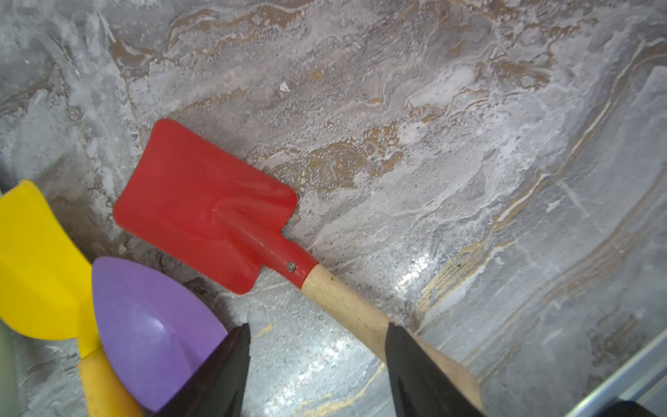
- what in-plane offset gets the end effector aligned with the yellow handle at (109, 401) in the wrist cam view
a: left: 12.6cm and down: 7.3cm
b: right: 12.6cm and up: 7.3cm
c: left: 12.6cm and up: 7.3cm
d: right: 12.6cm and down: 7.3cm
- a: left: 12.6cm and down: 7.3cm
- In the gripper frame, what is the left/right and up/down move toward the red shovel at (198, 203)?
a: right: 7.5cm and down: 2.6cm
b: left: 7.5cm and down: 2.6cm
c: right: 7.5cm and up: 2.6cm
d: left: 7.5cm and up: 2.6cm
- d: left: 7.5cm and up: 2.6cm
- aim check on the wooden handle at (362, 319), tolerance 4cm
a: No
b: Yes
- b: Yes
- If we only count the gripper's forward direction, how far is the wooden handle at (362, 319) from the fingertips? (Unit: centimeters)
- 1.8cm
